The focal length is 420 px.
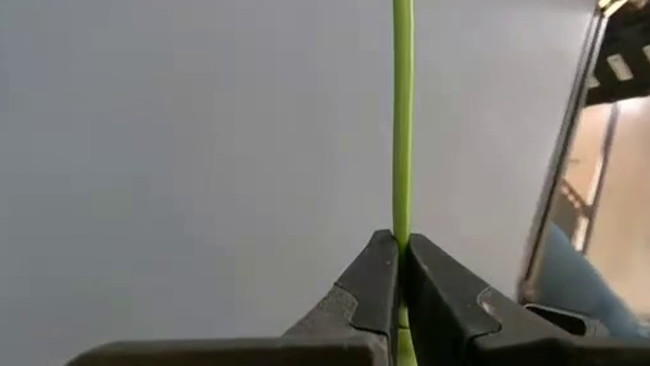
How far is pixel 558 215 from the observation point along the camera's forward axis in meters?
0.292

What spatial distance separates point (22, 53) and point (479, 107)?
0.224 metres

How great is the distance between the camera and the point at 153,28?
0.519 ft

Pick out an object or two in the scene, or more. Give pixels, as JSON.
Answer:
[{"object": "thin stem", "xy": [400, 89]}]

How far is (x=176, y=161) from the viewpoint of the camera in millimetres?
160

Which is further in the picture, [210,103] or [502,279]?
[502,279]

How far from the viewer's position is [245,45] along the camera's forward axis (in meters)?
0.176

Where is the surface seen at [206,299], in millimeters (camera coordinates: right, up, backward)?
(-45, -45, -163)

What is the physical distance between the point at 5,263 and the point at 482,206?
226 millimetres

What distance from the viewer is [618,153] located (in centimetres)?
198.8

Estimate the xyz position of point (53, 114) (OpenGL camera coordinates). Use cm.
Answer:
(-8.7, 2.2, -14.2)

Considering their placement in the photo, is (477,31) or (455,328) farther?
(477,31)

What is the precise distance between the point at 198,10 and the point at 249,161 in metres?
0.062

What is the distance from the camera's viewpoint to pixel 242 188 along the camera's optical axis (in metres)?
0.173

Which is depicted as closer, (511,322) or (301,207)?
(511,322)

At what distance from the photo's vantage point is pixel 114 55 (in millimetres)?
151

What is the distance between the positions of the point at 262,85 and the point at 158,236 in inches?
2.89

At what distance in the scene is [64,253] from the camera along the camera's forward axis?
0.141 m
